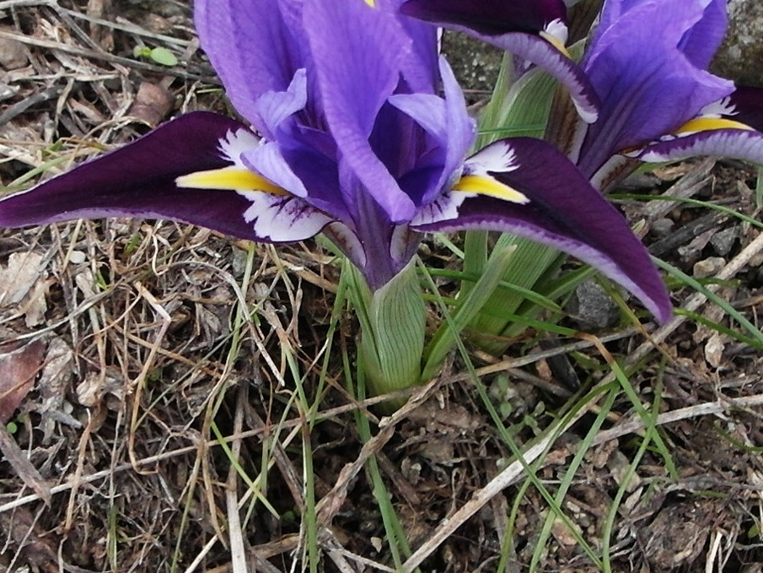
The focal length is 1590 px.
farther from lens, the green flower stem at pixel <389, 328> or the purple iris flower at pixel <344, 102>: The green flower stem.
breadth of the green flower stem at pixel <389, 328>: 0.008 metres.
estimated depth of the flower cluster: 0.166 metres.
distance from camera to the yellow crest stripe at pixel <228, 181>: 0.178 metres.
